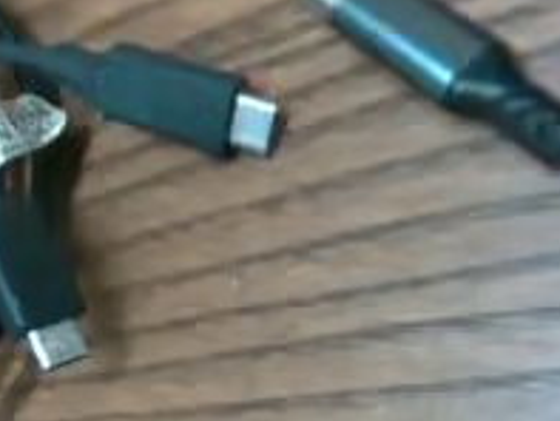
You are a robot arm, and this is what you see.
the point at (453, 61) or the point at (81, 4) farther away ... The point at (81, 4)
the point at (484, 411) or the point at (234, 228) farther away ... The point at (234, 228)
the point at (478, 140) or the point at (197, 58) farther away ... The point at (197, 58)
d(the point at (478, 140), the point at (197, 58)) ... 1.9 inches
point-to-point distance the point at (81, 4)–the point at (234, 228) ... 2.2 inches
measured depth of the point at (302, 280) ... 5.3 inches
